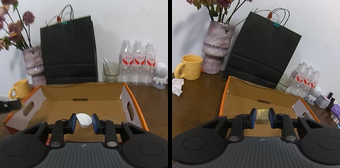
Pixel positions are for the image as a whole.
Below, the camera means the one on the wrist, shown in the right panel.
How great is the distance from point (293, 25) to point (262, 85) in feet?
1.220

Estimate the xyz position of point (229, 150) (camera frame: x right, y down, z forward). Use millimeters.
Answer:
(-16, 39, 46)

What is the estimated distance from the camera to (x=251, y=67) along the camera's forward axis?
41.8cm

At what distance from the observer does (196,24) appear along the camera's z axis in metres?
0.393

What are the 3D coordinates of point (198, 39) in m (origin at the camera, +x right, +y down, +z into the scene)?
(-0.330, -0.252, 0.435)

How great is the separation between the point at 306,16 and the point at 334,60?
393 millimetres

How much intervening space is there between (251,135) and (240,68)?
0.922 ft

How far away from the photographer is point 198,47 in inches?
17.89

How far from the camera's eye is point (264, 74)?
0.434 metres

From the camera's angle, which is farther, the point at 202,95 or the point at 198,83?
the point at 198,83

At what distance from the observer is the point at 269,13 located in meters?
0.350

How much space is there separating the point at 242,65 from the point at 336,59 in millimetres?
681

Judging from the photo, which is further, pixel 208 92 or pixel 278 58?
pixel 278 58

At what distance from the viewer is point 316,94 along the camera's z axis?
1.855ft

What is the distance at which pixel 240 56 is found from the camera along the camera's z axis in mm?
392

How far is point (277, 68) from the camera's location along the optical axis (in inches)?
16.61

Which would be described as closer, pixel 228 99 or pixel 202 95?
pixel 202 95
